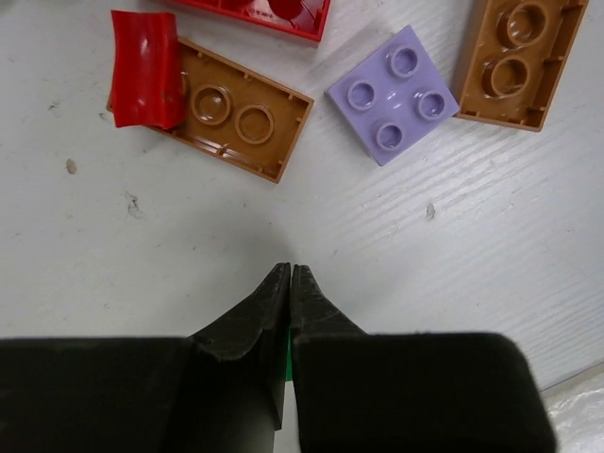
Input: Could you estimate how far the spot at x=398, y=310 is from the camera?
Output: Roughly 16.6 cm
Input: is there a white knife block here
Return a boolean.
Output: False
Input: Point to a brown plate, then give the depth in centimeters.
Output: x=237, y=122, 12.5 cm
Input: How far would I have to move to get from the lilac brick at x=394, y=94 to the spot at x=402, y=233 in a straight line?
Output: Roughly 5.9 cm
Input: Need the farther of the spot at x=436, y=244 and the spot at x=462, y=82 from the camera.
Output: The spot at x=436, y=244
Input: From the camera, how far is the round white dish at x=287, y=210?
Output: The camera can't see the round white dish from here.
